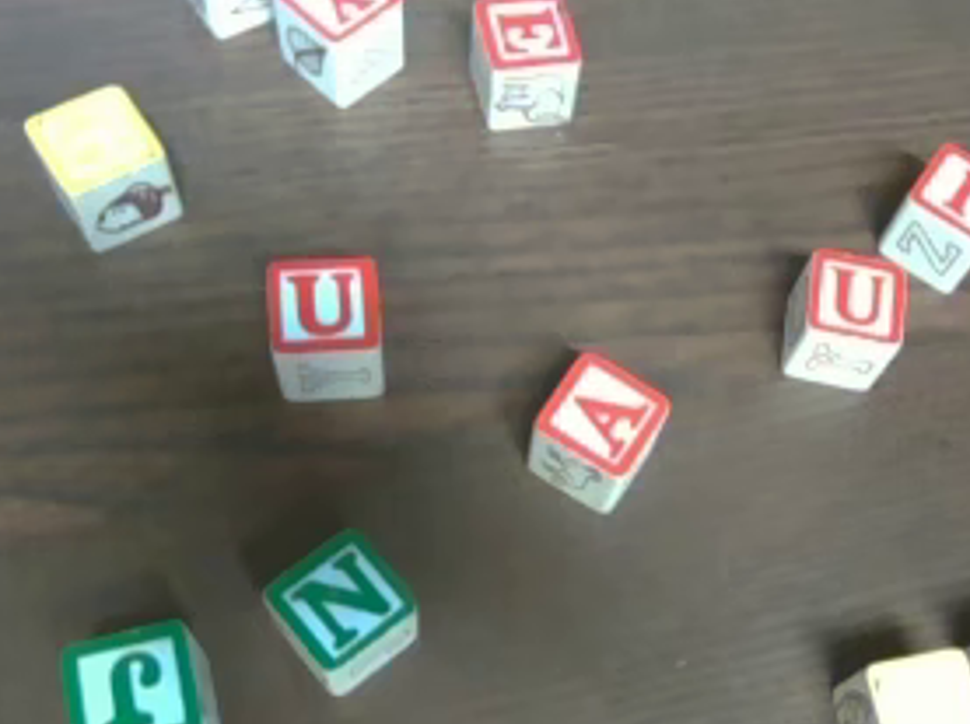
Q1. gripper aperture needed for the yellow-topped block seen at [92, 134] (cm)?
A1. Close to 3.0 centimeters.

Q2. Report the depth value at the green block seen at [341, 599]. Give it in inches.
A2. About 11.4 inches.

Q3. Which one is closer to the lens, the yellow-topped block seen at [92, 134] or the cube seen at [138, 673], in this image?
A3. That would be the cube.

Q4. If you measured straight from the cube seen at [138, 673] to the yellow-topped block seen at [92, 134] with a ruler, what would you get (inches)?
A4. The distance is about 6.3 inches.

